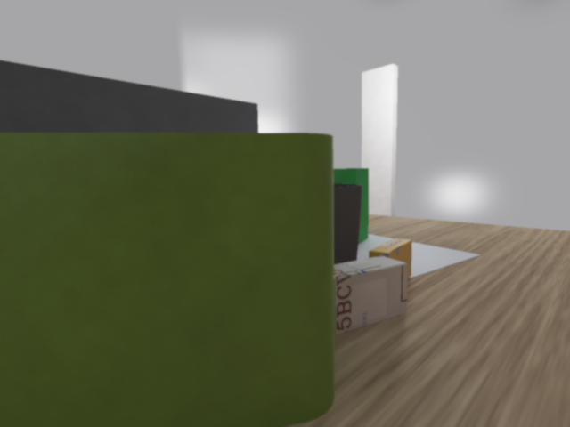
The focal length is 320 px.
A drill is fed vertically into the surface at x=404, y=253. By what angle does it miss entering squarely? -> 90 deg
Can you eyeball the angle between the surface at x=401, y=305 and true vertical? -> 0 deg
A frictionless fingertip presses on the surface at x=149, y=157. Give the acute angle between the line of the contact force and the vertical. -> 90 deg
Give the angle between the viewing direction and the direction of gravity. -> 83 deg
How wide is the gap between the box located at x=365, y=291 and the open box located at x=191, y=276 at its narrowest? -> 1.2 centimeters
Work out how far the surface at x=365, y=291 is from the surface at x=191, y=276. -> 13.6 centimeters
